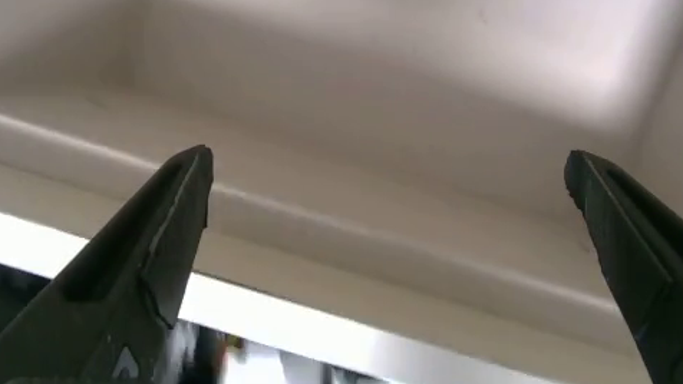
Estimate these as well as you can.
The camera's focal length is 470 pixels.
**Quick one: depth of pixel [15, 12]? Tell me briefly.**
The camera is 212 millimeters from pixel [15, 12].

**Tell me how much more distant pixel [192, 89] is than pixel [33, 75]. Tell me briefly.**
Pixel [192, 89] is 75 millimeters farther back.

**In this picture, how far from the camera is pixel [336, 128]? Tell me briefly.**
About 304 millimeters from the camera.

